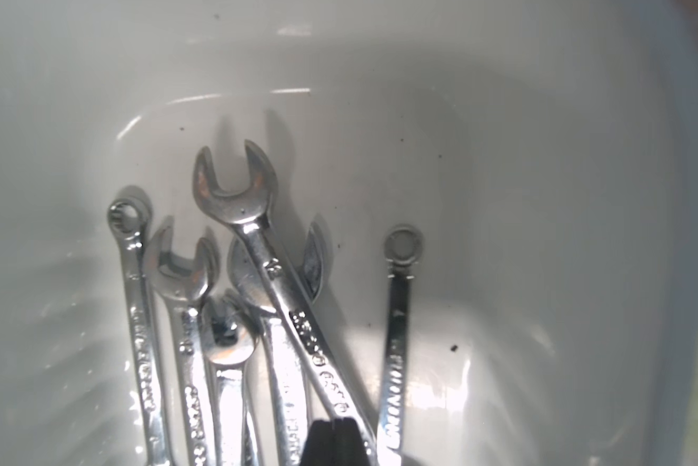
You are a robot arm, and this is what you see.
The gripper, to aim squarely at the open-ended wrench @ (241,211), must move in the image up.
The side offset from the fingertips to the small wrench @ (230,345) works out to 3 cm left.
The lateral offset of the open-ended wrench @ (241,211) from the gripper fingertips is 3 cm left.
The axial distance from the jaws to the small wrench @ (230,345) is 3 cm.
